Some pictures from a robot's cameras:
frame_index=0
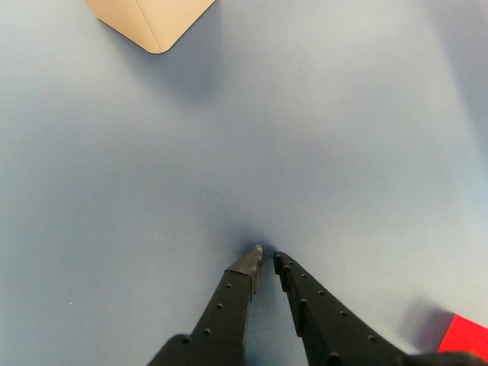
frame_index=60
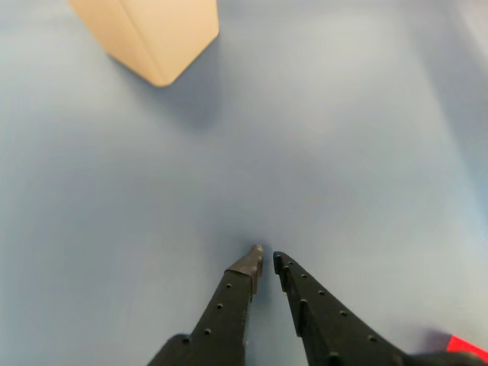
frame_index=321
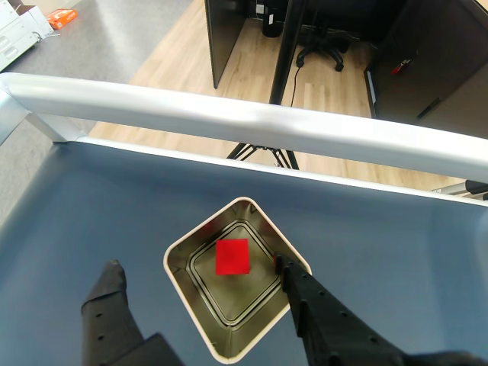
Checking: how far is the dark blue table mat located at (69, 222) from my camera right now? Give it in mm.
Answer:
205 millimeters
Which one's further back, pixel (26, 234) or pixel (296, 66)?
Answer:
pixel (296, 66)
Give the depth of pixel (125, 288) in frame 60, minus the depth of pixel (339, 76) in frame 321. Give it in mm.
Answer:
-1128 millimeters
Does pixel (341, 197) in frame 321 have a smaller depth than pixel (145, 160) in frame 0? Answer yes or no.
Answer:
no
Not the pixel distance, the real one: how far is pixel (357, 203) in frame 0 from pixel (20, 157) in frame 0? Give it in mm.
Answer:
231 millimeters
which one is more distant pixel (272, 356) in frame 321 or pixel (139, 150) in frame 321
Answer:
pixel (139, 150) in frame 321
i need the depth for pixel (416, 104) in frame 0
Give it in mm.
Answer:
127 millimeters
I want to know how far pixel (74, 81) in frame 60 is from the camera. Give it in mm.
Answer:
153 millimeters
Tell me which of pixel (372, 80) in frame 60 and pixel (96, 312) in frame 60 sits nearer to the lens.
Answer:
pixel (96, 312) in frame 60
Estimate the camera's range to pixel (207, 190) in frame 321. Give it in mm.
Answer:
222 millimeters
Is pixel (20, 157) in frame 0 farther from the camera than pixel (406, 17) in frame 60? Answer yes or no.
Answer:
no
